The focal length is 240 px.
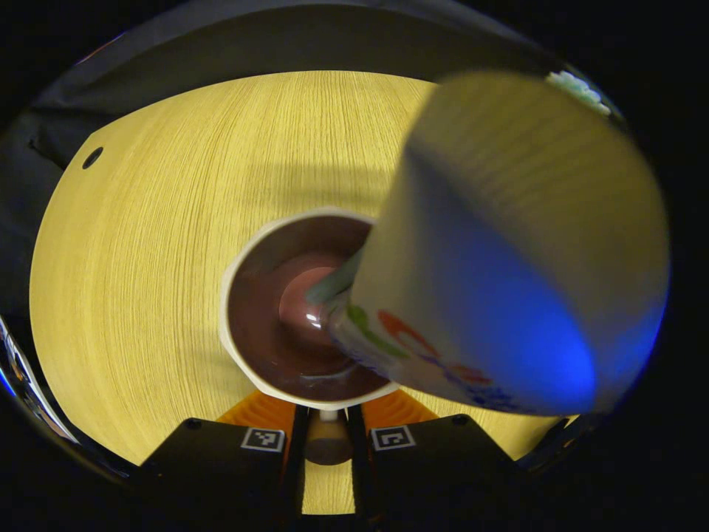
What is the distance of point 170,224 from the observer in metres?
0.230

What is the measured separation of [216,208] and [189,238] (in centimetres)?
5.3

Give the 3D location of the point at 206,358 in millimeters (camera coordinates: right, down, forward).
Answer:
(-171, 125, 218)

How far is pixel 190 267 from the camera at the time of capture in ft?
0.756

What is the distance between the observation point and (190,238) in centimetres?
23.5

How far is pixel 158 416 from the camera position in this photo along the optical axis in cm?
18.5

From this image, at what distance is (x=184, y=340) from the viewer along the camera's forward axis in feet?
0.708

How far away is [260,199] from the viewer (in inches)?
9.86

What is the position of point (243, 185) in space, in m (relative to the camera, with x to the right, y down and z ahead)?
(-0.132, -0.113, 0.248)

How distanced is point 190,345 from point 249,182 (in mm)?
237

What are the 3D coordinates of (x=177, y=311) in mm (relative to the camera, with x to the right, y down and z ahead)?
(-210, 62, 220)

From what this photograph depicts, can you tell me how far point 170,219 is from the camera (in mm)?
231

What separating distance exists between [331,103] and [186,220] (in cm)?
28.1

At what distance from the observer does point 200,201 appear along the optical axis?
9.49 inches

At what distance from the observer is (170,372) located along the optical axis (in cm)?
20.5

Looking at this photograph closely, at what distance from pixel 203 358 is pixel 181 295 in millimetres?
90
